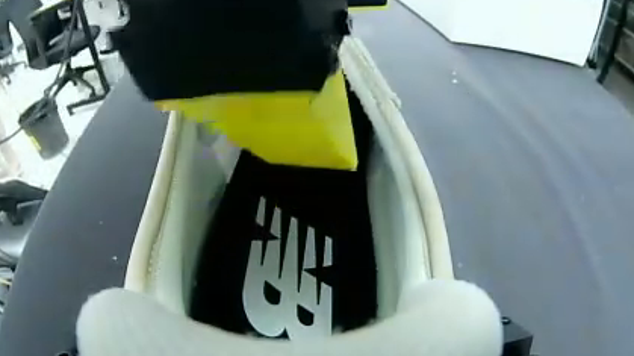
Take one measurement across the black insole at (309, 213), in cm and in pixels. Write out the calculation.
Real span ≈ 5.8 cm
Endpoints: (215, 213), (368, 213)
Span in pixels = 368 - 215 = 153 px
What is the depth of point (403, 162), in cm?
8.3
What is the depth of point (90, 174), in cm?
19.6
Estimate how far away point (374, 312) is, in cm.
9.7
